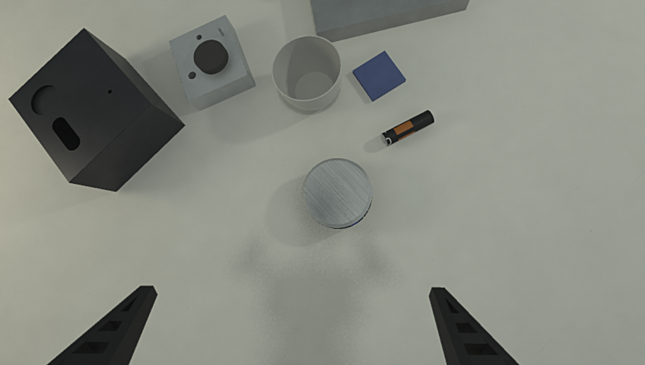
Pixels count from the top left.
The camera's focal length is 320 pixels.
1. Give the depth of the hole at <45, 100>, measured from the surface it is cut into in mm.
4 mm
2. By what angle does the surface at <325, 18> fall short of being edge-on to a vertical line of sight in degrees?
90 deg
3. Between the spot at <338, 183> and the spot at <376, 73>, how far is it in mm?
164 mm
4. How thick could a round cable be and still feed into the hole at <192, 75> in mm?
11 mm
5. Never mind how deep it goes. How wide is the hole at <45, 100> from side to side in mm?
42 mm
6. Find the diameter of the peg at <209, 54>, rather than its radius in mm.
45 mm
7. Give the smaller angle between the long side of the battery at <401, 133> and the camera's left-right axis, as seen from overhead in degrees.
26 deg
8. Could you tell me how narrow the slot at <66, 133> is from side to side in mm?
20 mm
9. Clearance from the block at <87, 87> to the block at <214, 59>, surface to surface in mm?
29 mm
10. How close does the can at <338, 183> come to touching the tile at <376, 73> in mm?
92 mm
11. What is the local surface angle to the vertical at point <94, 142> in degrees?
90 deg
